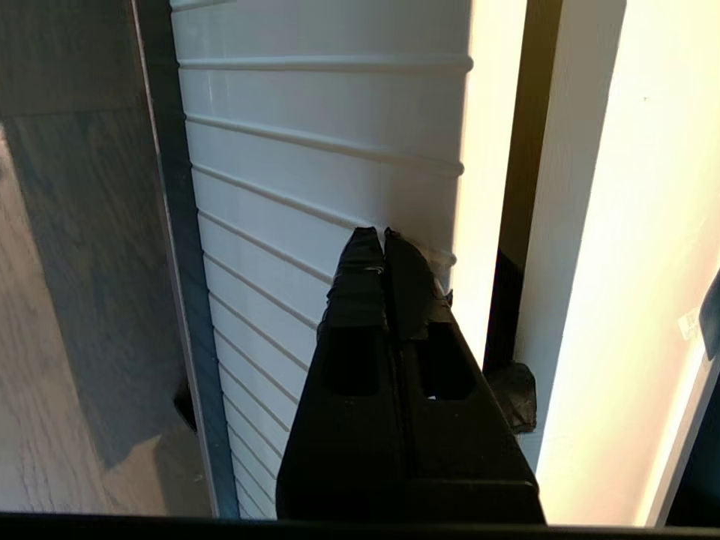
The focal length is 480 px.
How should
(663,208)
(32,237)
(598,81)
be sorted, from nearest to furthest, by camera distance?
(598,81), (663,208), (32,237)

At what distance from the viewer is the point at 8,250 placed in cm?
40.4

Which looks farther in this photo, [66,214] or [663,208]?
[66,214]

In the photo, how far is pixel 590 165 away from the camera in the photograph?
149mm

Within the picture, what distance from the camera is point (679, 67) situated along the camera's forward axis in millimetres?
166

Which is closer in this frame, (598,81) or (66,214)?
(598,81)

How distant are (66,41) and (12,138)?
92 mm

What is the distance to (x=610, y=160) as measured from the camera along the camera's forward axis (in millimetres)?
154

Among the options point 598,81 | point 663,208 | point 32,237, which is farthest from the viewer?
point 32,237

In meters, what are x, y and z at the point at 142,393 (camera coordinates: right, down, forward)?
(-0.247, 0.140, 0.531)

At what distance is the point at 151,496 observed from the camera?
1.905ft

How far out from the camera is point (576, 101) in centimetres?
14.6

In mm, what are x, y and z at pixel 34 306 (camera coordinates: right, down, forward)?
(-304, 34, 431)

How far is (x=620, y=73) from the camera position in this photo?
14.2cm

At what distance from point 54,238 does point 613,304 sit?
1.466ft

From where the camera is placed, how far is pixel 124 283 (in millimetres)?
481

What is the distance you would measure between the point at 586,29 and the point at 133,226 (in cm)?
44.1

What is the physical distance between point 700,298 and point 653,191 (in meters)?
0.130

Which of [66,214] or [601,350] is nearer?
[601,350]

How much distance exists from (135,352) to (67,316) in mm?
84

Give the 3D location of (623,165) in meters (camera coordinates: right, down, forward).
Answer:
(0.085, -0.034, 0.161)

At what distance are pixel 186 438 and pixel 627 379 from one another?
0.517m

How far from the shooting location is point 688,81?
0.175m
